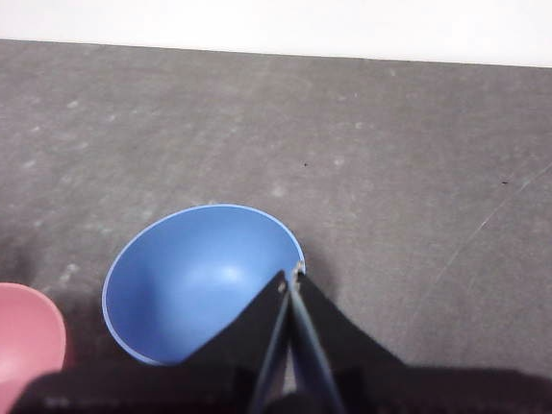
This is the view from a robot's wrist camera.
(1) Check if the spot at pixel x=432, y=65 is closer to camera than the spot at pixel x=154, y=187. Reply YES or NO.
Solution: NO.
(2) Can you tell how far the spot at pixel x=150, y=129 is from the camera? Report lengths in centimeters.
Solution: 59.3
(3) What's the distance to the spot at pixel x=359, y=289 from the camera position? Report lengths in centimeters.
Solution: 39.2
(4) Could you figure out which of the spot at pixel x=185, y=335 and the spot at pixel x=314, y=247 is farther away?
Solution: spot at pixel x=314, y=247
(5) Camera-to-spot at pixel x=477, y=12 range? Report lengths in centimeters.
Solution: 63.5
